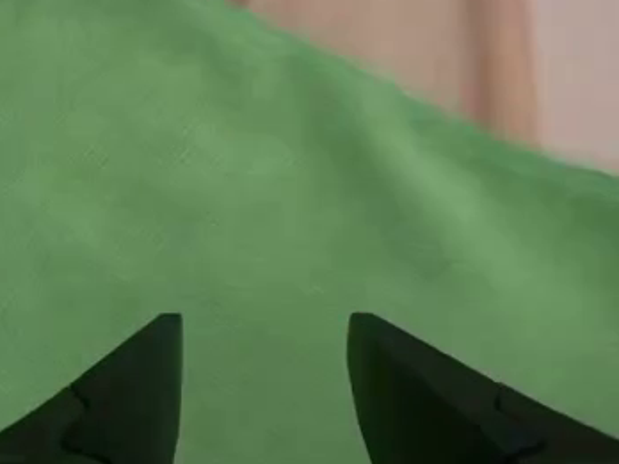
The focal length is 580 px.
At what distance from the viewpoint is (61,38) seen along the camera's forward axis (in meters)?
0.18

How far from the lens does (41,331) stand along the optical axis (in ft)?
0.47

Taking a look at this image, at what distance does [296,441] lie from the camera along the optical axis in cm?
14.1

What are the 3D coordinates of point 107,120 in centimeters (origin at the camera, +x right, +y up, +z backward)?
(-6.2, 3.5, -17.1)

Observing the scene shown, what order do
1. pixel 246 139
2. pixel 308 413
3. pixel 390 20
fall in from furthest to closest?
pixel 390 20, pixel 246 139, pixel 308 413

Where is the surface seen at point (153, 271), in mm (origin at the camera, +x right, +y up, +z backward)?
(-43, -11, -154)

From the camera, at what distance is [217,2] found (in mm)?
192

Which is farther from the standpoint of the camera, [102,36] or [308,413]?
[102,36]

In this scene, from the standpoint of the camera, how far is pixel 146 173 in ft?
0.54

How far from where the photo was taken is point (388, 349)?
0.09 metres

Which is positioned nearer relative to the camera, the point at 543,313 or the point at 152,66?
the point at 543,313

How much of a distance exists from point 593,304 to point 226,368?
0.10 meters

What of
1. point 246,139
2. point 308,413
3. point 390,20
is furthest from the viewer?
point 390,20

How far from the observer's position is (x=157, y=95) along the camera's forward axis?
0.578 feet

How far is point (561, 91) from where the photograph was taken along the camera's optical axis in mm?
188

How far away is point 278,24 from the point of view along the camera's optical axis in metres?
0.19

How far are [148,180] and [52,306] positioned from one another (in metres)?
0.04

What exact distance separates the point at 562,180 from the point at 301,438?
104 millimetres

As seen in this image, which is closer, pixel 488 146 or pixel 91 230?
pixel 91 230

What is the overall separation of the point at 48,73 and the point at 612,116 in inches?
6.84

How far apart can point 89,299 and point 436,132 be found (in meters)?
0.11

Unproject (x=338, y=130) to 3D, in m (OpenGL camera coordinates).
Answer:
(0.008, 0.030, -0.176)

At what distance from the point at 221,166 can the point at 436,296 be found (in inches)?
2.75
